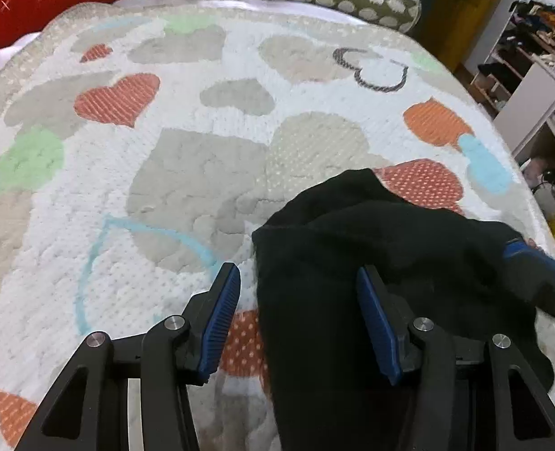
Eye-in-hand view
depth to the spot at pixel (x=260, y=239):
138 mm
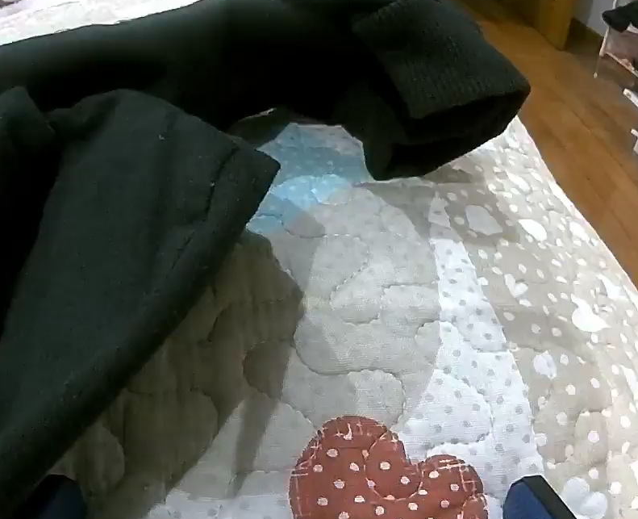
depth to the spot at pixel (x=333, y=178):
169 mm
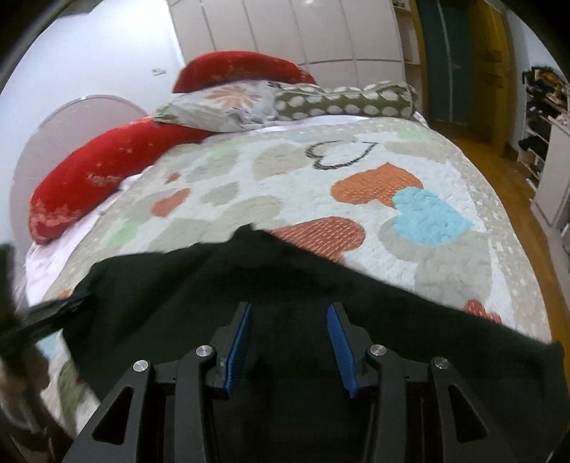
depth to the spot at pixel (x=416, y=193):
220 mm
